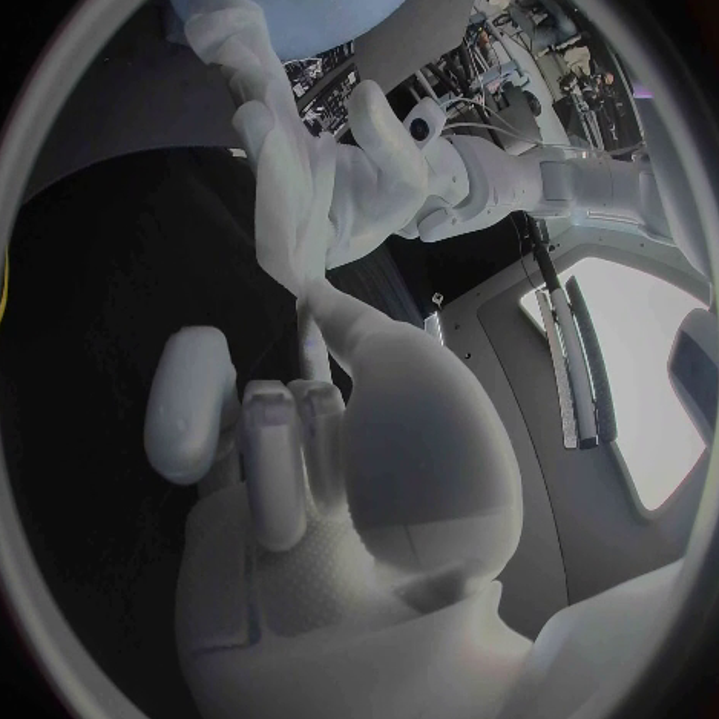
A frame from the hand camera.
- What distance separates the point at (201, 186) from the camera? Tell me briefly.
- Close to 0.50 metres.
- From where this photo was taken, how far away is the point at (479, 272)? Tell me briefly.
- About 2.41 metres.
- Tell me if the point at (232, 164) is nearer to the camera than 0.3 metres. (Y/N)
- N
- The point at (453, 264) is less than 1 metre from camera, true? (Y/N)
- N
- Estimate, in the real 3D scene, the distance from the point at (453, 264) to the point at (453, 261). Tell me briefly.
- It comes to 0.03 metres.
- what is distance of the point at (534, 434) to the camera
Tell me briefly.
- Its depth is about 1.06 metres.
- Give the depth of the point at (453, 261) relative to the camera. Tell me briefly.
- 2.44 metres, roughly.
